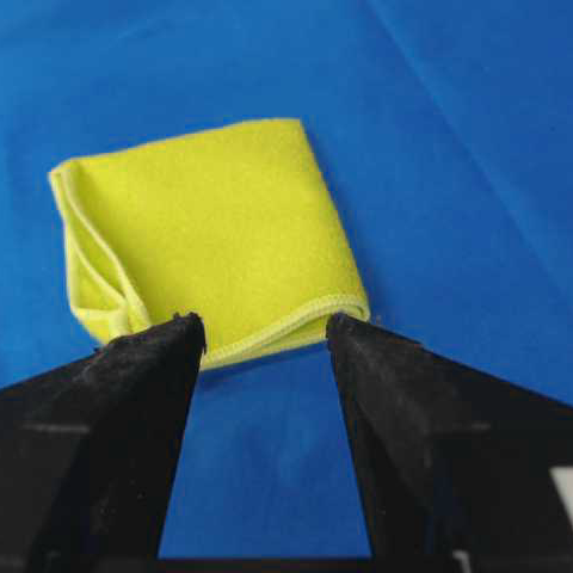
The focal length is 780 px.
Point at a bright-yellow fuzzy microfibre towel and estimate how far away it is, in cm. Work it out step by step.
Location: (215, 223)
Edges: (67, 279), (338, 220)
Size in the image = √((338 − 67)² + (279 − 220)²) = 277 px
Real size ≈ 14.2 cm
Depth = focal length × real size ÷ size in the image = 780 × 14.2 ÷ 277 = 40.0 cm
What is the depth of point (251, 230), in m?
0.40
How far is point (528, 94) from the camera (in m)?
0.46
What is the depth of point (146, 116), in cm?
49.0
